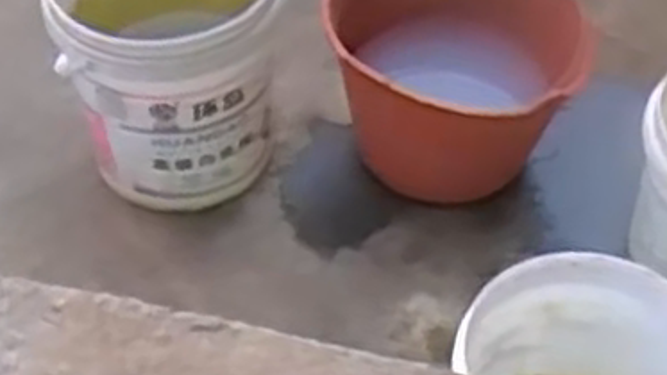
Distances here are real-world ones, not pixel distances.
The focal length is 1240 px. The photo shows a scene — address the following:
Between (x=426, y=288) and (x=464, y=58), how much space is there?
0.31 metres

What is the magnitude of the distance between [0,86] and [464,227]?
29.77 inches

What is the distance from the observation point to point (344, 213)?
1712mm

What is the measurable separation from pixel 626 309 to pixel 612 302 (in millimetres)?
16

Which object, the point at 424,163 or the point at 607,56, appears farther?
the point at 607,56

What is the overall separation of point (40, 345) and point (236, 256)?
3.132ft

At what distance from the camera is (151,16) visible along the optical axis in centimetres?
169.8

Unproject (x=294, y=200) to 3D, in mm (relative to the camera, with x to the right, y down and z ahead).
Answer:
(-55, 19, 1726)

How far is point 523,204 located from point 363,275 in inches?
10.33

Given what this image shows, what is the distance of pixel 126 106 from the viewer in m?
1.55

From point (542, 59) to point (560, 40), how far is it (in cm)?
3.3

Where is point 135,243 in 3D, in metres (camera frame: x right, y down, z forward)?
(-0.269, 0.077, 1.663)

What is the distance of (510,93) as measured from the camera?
164.2 cm

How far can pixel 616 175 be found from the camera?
5.736 feet

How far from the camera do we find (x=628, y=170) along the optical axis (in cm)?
174.8

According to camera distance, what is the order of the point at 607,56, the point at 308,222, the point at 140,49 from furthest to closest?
1. the point at 607,56
2. the point at 308,222
3. the point at 140,49

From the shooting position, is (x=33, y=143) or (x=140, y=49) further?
(x=33, y=143)

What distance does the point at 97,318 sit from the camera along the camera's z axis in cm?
71.6

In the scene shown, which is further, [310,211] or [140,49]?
[310,211]

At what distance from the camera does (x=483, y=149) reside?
1581 mm

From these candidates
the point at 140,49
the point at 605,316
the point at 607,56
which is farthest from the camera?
the point at 607,56

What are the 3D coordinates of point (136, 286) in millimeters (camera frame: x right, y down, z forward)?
(-260, 131, 1622)

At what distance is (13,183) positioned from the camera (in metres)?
1.77
